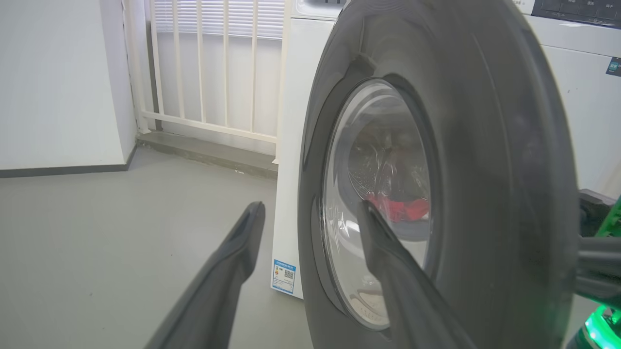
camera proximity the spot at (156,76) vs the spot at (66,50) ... The spot at (66,50).
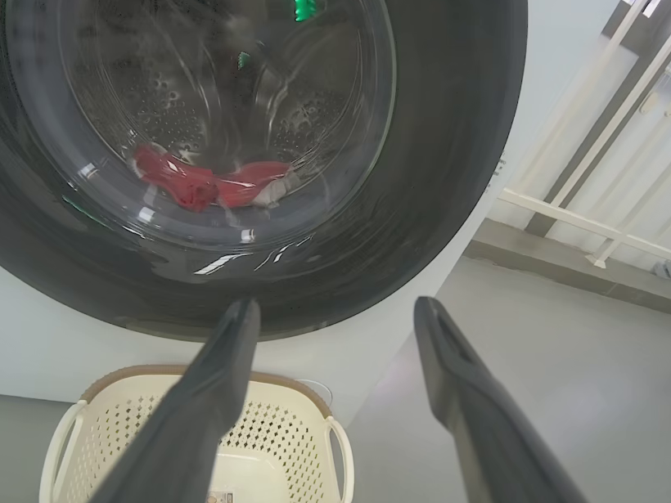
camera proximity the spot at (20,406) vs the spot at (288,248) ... The spot at (288,248).
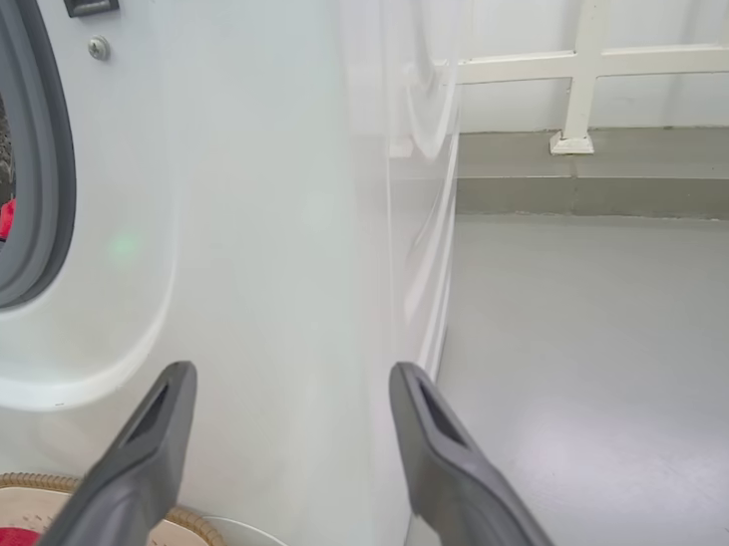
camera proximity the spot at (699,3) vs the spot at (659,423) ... The spot at (659,423).
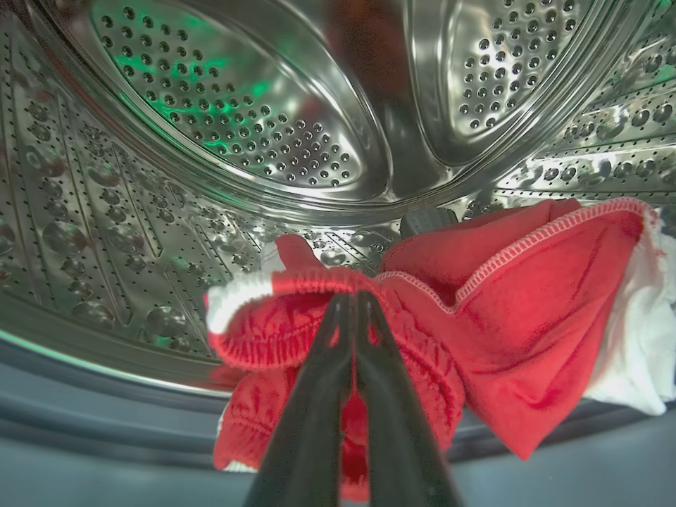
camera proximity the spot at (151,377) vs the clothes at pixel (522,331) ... The clothes at pixel (522,331).
